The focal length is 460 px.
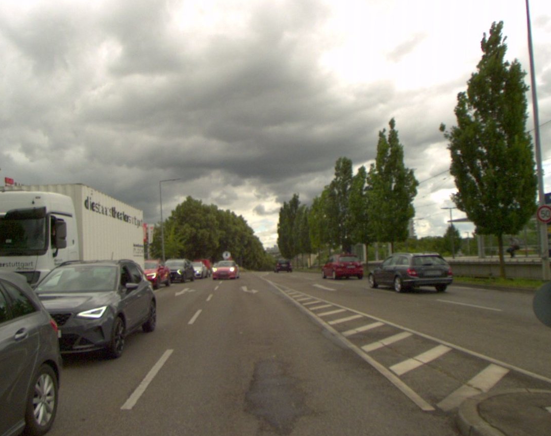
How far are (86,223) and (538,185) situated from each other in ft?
54.9

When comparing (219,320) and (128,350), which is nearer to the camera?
(128,350)

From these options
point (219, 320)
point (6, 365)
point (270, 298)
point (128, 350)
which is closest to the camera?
point (6, 365)

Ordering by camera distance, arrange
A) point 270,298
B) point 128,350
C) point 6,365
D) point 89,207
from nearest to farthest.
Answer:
point 6,365 → point 128,350 → point 89,207 → point 270,298

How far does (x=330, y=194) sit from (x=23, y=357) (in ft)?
127

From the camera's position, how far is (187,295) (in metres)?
20.1

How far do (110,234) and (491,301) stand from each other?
11.9 metres

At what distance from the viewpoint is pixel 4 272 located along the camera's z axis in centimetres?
974

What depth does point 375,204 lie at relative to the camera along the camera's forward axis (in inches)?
1210

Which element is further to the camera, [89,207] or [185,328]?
[89,207]

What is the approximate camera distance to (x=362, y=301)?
50.4 ft

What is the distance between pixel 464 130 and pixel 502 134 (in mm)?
1661

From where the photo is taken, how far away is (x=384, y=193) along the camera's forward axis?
98.0 ft

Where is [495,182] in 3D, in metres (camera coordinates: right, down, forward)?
(8.27, -1.30, 18.66)

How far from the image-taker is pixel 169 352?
25.7 feet

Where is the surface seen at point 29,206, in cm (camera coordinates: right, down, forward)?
(-570, -27, 1029)

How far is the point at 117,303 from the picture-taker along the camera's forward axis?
7.30 metres

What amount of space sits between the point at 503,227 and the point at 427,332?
1151cm

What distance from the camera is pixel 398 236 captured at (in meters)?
30.1

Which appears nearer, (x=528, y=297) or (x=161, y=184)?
(x=528, y=297)

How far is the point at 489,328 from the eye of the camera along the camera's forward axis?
974cm

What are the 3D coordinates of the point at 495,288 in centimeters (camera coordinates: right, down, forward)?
(782, 260, 1734)

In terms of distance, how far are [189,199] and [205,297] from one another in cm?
5190
